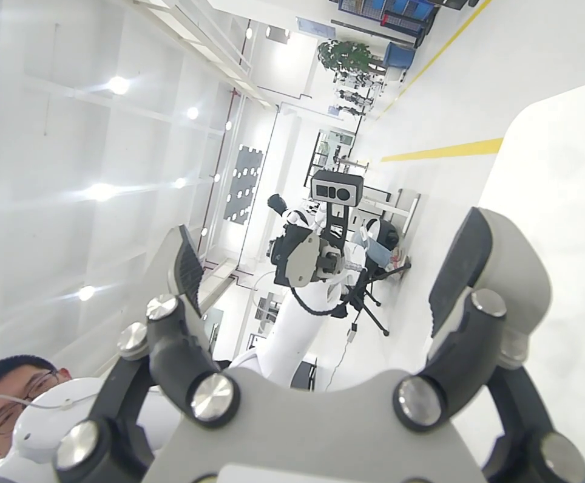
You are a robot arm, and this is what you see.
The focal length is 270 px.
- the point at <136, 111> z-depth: 18 feet
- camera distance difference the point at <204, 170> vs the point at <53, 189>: 10 feet
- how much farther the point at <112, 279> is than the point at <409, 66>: 6 feet
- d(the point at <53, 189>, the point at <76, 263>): 5 feet
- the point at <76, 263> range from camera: 18 feet
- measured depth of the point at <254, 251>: 28 feet
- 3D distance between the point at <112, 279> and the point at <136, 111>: 12 feet
